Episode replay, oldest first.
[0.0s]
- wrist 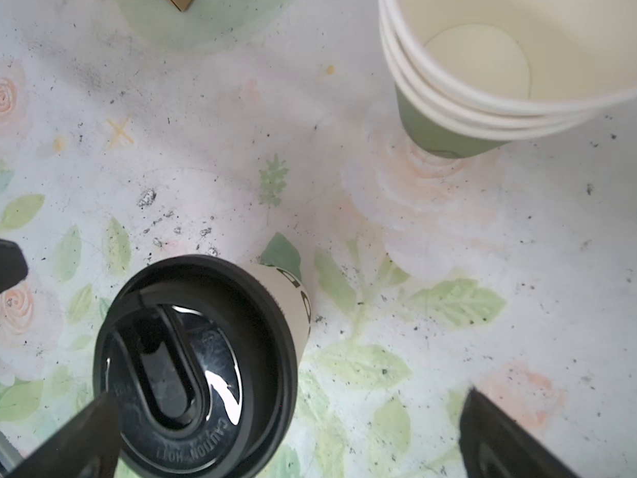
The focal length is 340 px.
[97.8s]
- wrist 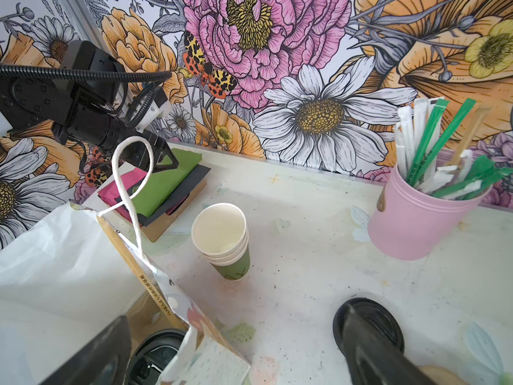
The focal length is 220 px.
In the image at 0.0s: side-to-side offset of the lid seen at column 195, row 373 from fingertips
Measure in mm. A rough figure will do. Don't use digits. Left: thirty-two millimetres
